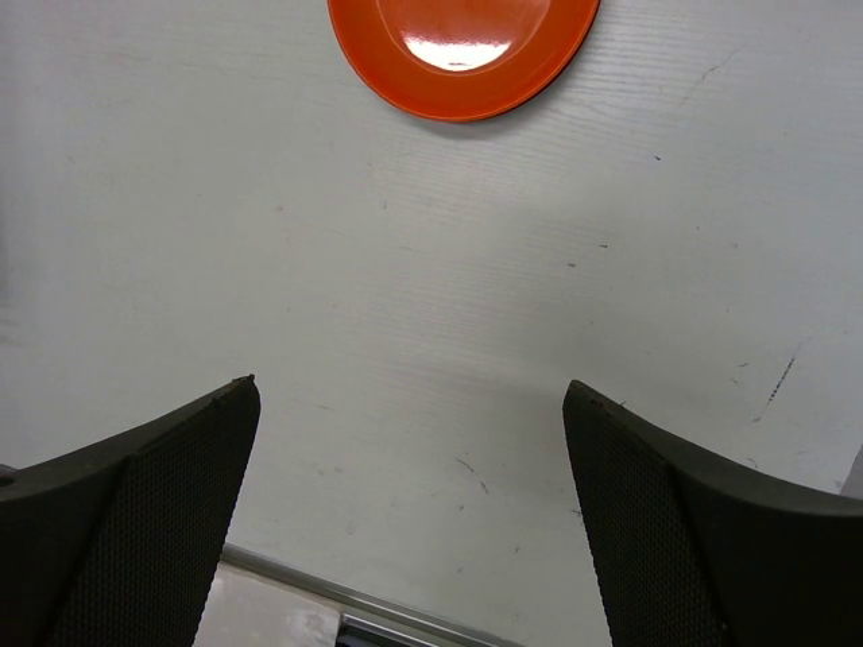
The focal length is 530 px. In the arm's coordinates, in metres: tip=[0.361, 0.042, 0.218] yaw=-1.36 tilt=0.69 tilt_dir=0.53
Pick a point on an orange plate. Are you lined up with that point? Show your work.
Orange plate: pixel (463, 38)
Spot straight below the gripper: (504, 284)
Gap right in the image: about -0.026 m
Gap up in the image: about 0.145 m
Image right, in the arm's axes = (cos(yaw), sin(yaw)) = (cos(-1.36), sin(-1.36)) = (0.209, -0.978)
Image up, in the arm's axes = (-sin(yaw), cos(yaw)) = (0.978, 0.209)
Move = gap right * image right + gap up * image up = -0.026 * (0.209, -0.978) + 0.145 * (0.978, 0.209) = (0.136, 0.056) m
Goal = tip + move = (0.361, 0.042) + (0.136, 0.056) = (0.497, 0.098) m
Length of the move = sqrt(0.136^2 + 0.056^2) = 0.147 m
Lined up (within 0.02 m)? 0.147 >= 0.02, so no
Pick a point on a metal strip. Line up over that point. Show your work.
Metal strip: pixel (351, 607)
Spot straight below the gripper: (504, 284)
Gap right in the image: about -0.120 m
Gap up in the image: about -0.284 m
Image right, in the arm's axes = (cos(yaw), sin(yaw)) = (cos(-1.36), sin(-1.36)) = (0.209, -0.978)
Image up, in the arm's axes = (-sin(yaw), cos(yaw)) = (0.978, 0.209)
Move = gap right * image right + gap up * image up = -0.120 * (0.209, -0.978) + (-0.284) * (0.978, 0.209) = (-0.303, 0.058) m
Goal = tip + move = (0.361, 0.042) + (-0.303, 0.058) = (0.058, 0.100) m
Length of the move = sqrt((-0.303)^2 + 0.058^2) = 0.309 m
Lined up before moving (within 0.02 m)? 0.309 >= 0.02, so no
